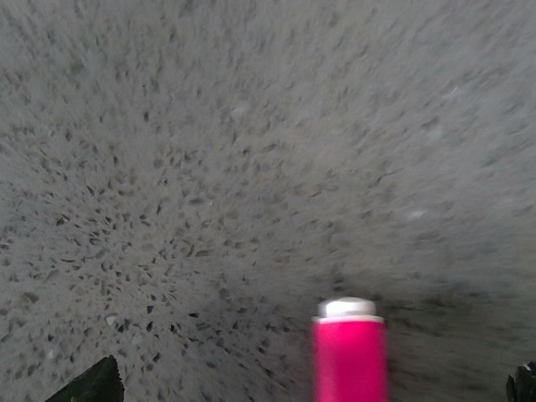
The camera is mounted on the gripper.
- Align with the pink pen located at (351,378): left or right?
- Right.
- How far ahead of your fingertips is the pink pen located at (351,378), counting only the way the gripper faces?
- Around 0.7 cm.
